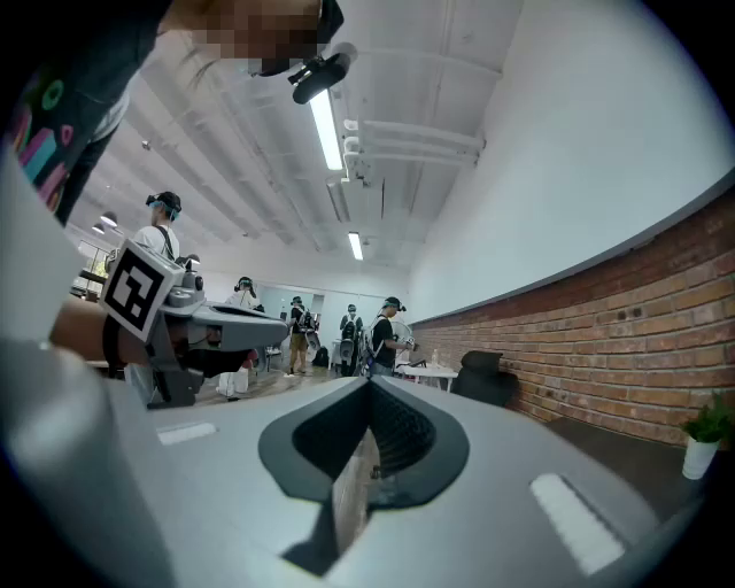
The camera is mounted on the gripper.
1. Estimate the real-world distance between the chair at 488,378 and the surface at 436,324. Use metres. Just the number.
1.627
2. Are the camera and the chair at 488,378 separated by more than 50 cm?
Yes.
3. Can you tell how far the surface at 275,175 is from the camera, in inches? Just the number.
98.6
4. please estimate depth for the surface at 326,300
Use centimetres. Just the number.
471.0
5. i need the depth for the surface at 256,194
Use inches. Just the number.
118.8
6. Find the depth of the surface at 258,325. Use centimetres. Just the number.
15.0
